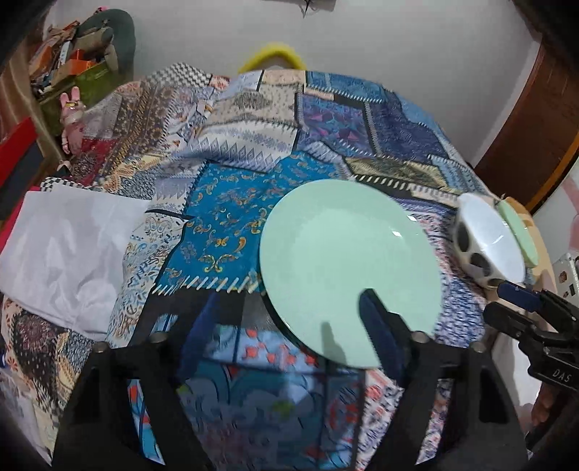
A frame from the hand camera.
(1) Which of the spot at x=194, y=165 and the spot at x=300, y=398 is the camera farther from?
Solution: The spot at x=194, y=165.
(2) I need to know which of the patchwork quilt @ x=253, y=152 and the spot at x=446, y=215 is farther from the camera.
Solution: The patchwork quilt @ x=253, y=152 is more distant.
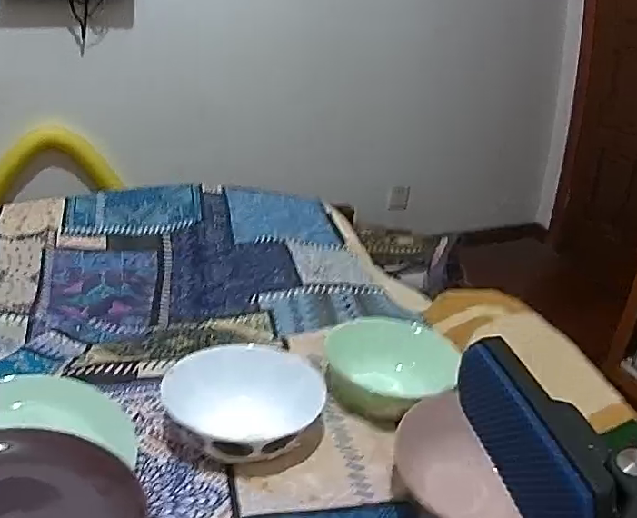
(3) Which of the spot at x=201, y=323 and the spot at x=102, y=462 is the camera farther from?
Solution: The spot at x=201, y=323.
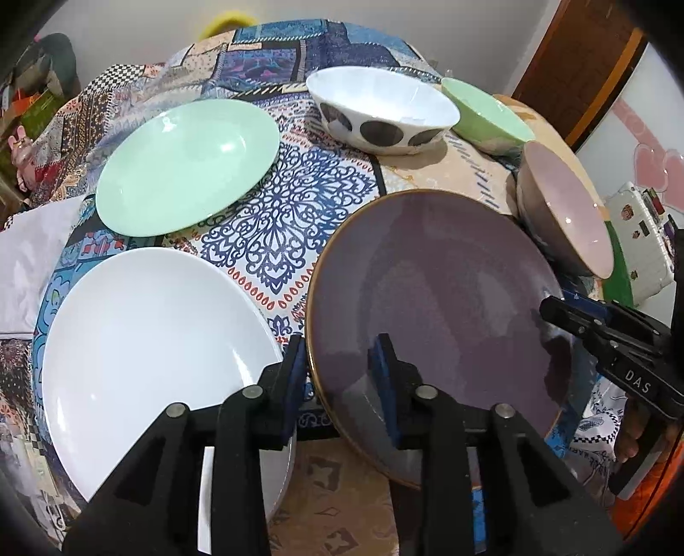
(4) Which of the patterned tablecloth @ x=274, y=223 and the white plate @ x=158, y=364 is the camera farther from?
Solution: The patterned tablecloth.
